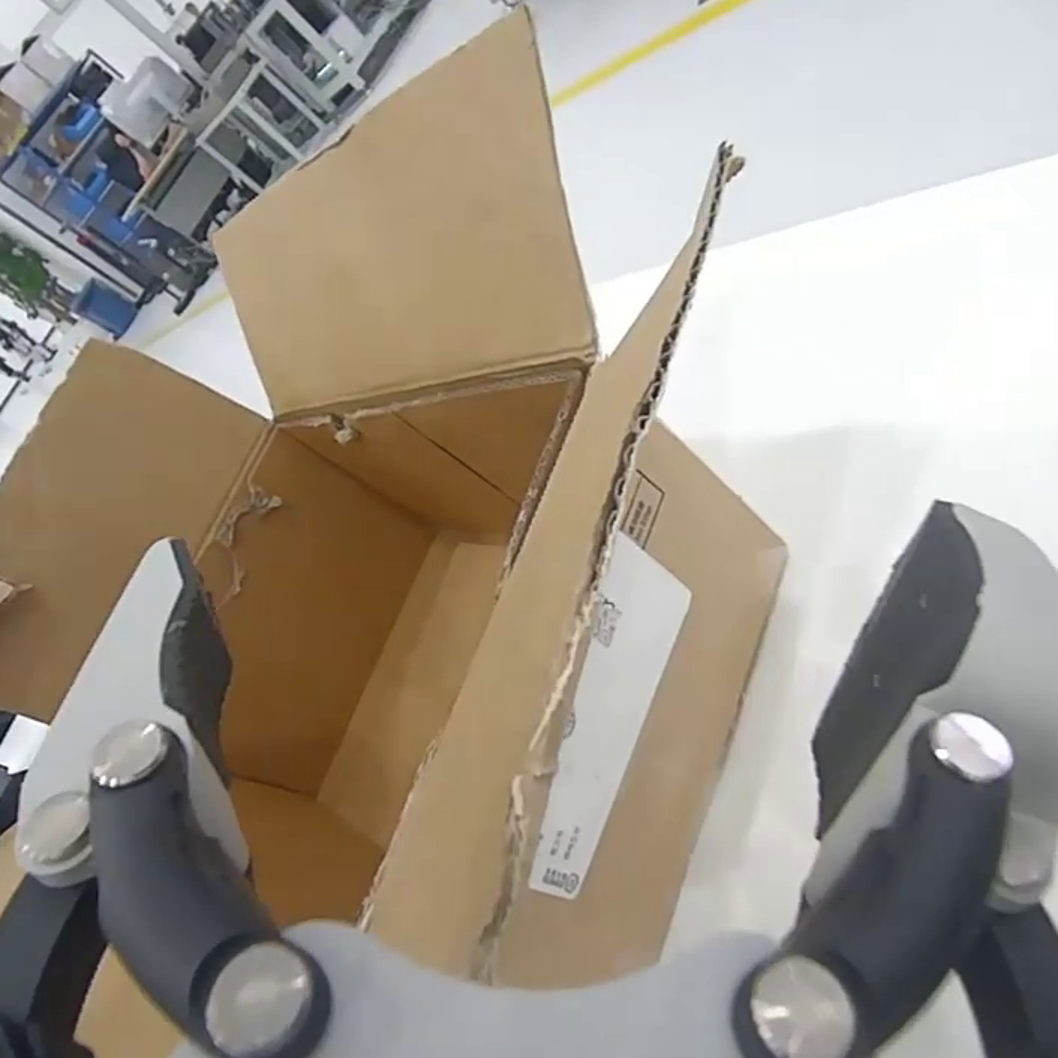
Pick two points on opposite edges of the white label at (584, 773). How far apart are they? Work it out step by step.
True size ~ 12.7 cm
Edges: (545, 893), (656, 560)
Size in the image = sqrt((656 - 545)**2 + (893 - 560)**2) = 351 px
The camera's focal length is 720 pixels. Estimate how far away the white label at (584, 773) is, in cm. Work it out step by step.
Distance = focal length * true size / size in the image = 720 * 12.7 / 351 = 26.1 cm
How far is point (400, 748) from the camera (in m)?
0.49
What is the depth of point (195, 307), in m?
5.01
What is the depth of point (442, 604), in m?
0.53
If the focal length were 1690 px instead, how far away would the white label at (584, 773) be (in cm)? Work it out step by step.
Distance = focal length * true size / size in the image = 1690 * 12.7 / 351 = 61.1 cm
